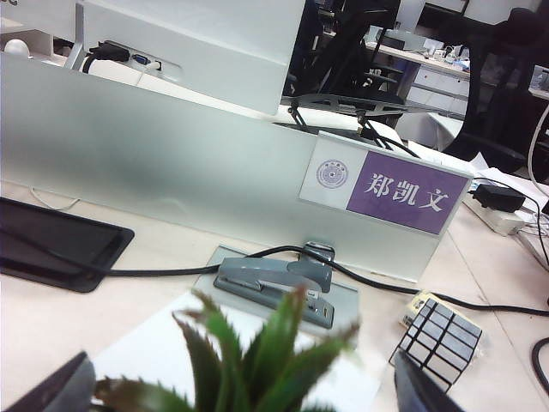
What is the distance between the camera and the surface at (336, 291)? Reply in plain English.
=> The surface at (336, 291) is at a depth of 46.2cm.
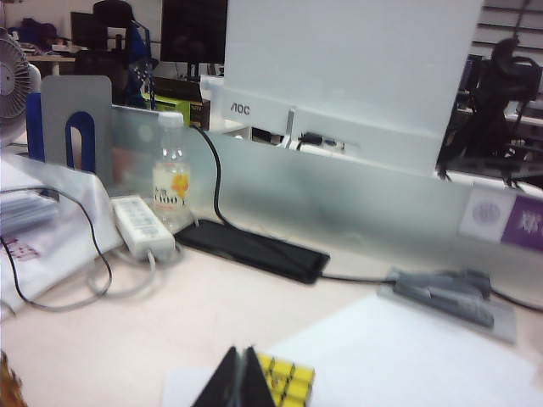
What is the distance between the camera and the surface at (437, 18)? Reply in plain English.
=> The surface at (437, 18) is at a depth of 64.2cm.
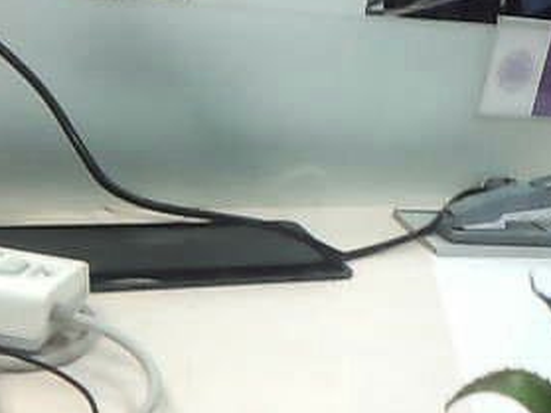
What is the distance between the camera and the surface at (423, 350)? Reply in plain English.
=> The surface at (423, 350) is at a depth of 55.1cm.
